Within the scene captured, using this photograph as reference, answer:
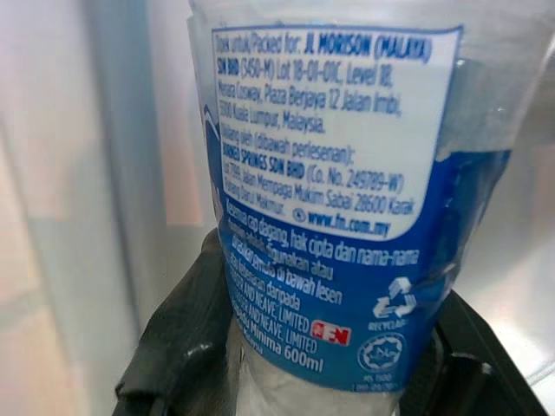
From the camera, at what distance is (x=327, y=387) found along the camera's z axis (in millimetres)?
63

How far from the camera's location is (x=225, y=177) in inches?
2.46

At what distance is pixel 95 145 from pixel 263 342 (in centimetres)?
7.7

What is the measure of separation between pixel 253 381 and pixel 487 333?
0.05m

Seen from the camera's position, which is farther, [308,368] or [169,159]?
[169,159]

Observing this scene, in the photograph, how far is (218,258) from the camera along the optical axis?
0.243ft

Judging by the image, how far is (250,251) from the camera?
61mm

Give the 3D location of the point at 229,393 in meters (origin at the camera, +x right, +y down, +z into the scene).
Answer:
(-0.011, 0.036, 0.069)

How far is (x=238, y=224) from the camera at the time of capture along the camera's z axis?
2.44 inches

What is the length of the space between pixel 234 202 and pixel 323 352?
0.03 meters

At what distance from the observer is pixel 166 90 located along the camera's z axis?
10.8 centimetres

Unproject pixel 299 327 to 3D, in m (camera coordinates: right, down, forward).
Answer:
(0.003, 0.020, 0.060)

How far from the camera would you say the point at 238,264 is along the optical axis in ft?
0.21

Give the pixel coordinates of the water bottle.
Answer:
[337, 208]

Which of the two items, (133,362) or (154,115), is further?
(154,115)

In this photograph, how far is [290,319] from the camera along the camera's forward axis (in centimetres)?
6.0
